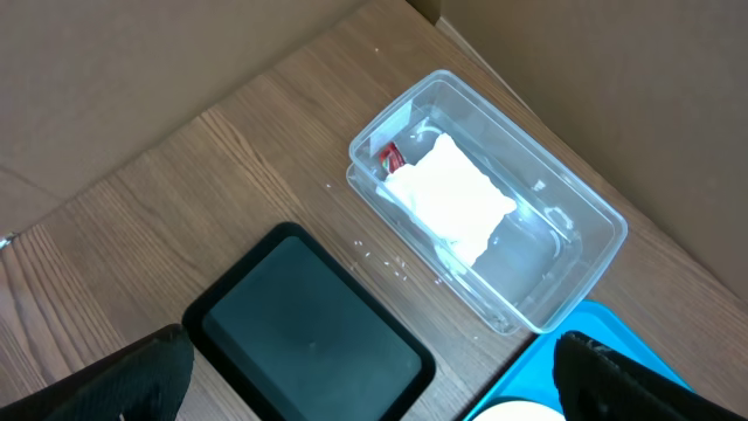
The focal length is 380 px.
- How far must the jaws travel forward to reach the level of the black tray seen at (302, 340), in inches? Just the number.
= 11.4
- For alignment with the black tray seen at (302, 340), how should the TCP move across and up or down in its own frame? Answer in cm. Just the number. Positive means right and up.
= -9.4, -28.8
